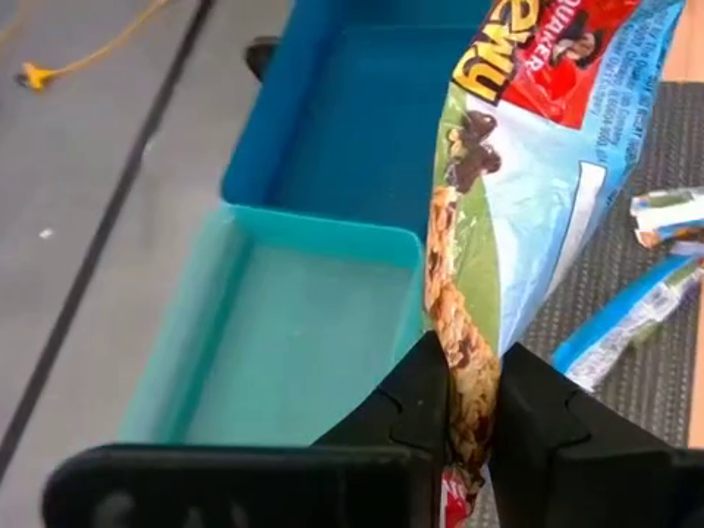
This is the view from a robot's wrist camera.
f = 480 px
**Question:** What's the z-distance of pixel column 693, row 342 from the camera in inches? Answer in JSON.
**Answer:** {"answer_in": 11.6}

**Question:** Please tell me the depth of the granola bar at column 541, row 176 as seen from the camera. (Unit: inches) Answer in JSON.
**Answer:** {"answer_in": 3.3}

